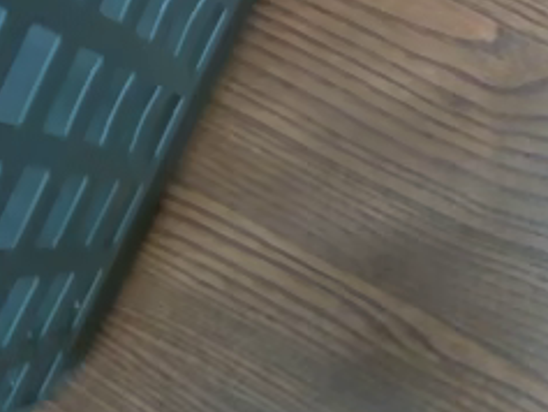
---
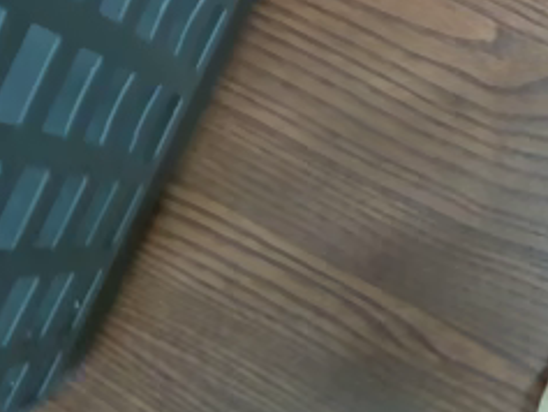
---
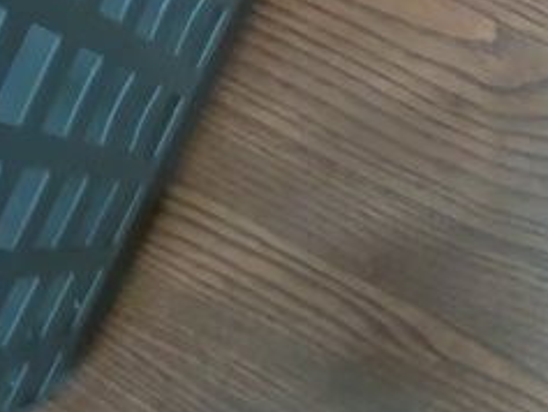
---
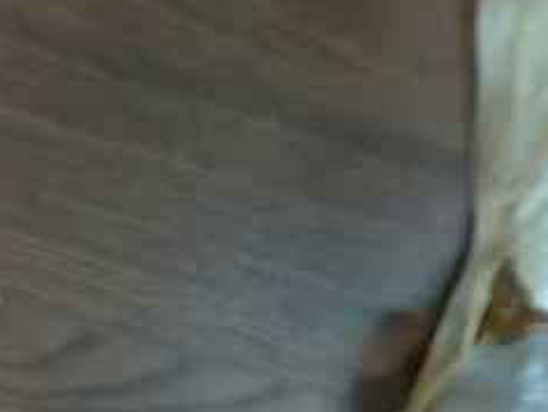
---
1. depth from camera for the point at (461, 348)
0.197 m
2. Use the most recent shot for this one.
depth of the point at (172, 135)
0.220 m
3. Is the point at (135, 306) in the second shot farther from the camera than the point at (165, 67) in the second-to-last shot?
yes
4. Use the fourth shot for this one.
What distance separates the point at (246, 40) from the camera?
0.206 m
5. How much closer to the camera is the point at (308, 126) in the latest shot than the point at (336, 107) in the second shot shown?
0.123 m
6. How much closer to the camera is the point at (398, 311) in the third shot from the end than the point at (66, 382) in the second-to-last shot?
0.048 m
